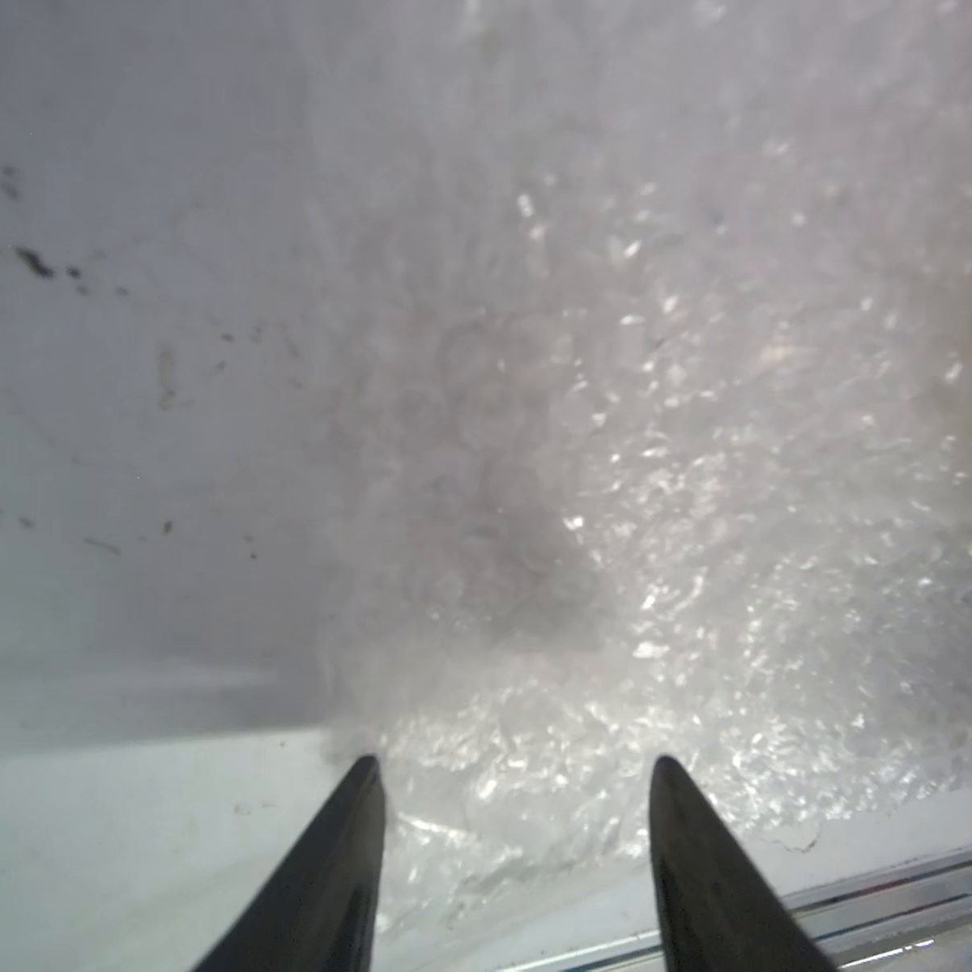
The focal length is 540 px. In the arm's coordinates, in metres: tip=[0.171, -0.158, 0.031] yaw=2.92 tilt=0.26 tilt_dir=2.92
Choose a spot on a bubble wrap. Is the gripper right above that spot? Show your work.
Bubble wrap: pixel (722, 257)
Where the gripper would land: (508, 709)
Error right in the picture ≈ 0.031 m
Error up in the picture ≈ 0.079 m
Picture right, in the arm's axes = (cos(yaw), sin(yaw)) = (cos(2.92), sin(2.92)) = (-0.976, 0.220)
Picture up, in the arm's axes = (-sin(yaw), cos(yaw)) = (-0.220, -0.976)
Move = error right × picture right + error up × picture up = 0.031 × (-0.976, 0.220) + 0.079 × (-0.220, -0.976) = (-0.048, -0.070) m
Goal = tip + move = (0.171, -0.158) + (-0.048, -0.070) = (0.123, -0.228) m
Length of the move = √((-0.048)² + (-0.070)²) = 0.085 m
Lined up (within 0.02 m)? 0.085 ≥ 0.02, so no
